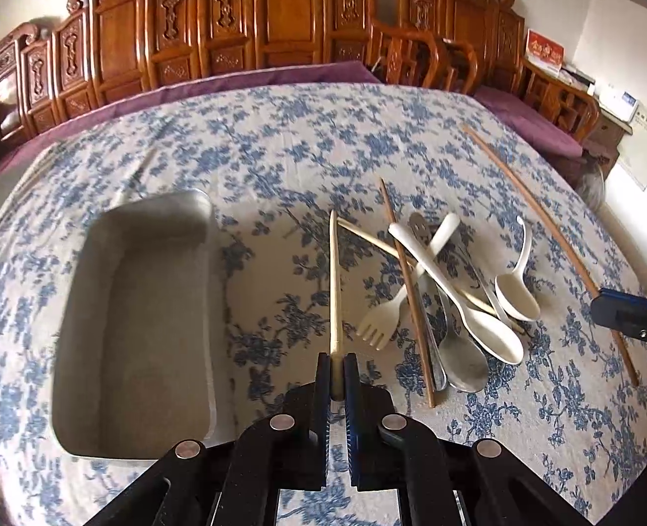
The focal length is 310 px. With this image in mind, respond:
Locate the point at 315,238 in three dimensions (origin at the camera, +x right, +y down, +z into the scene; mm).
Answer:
(-8, -22, 282)

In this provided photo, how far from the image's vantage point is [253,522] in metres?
0.043

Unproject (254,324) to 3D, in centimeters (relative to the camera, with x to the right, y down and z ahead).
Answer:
(-5.2, 4.6, 22.4)

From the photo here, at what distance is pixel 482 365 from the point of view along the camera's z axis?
0.655 ft

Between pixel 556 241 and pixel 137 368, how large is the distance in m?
0.470

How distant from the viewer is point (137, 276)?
0.245 metres

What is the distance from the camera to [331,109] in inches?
18.78

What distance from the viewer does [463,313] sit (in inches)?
8.92

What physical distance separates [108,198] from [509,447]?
19.76 inches

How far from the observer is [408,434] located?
6.9 cm

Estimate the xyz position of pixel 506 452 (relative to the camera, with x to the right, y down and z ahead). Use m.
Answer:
(0.046, 0.048, 0.056)

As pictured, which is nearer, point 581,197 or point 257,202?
point 257,202

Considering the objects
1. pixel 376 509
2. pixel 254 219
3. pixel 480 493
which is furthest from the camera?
pixel 254 219

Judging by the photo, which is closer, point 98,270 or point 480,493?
point 480,493

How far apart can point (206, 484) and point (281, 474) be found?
20 mm

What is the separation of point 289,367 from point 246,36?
48.16 inches

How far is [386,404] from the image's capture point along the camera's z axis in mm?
85

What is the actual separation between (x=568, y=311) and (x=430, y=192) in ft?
0.690

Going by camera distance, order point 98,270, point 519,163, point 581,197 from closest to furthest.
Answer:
point 98,270, point 519,163, point 581,197

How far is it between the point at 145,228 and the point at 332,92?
45.5 cm

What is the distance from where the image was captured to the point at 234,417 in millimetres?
176

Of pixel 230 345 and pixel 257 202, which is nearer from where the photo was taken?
pixel 230 345

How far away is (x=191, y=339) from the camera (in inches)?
8.35
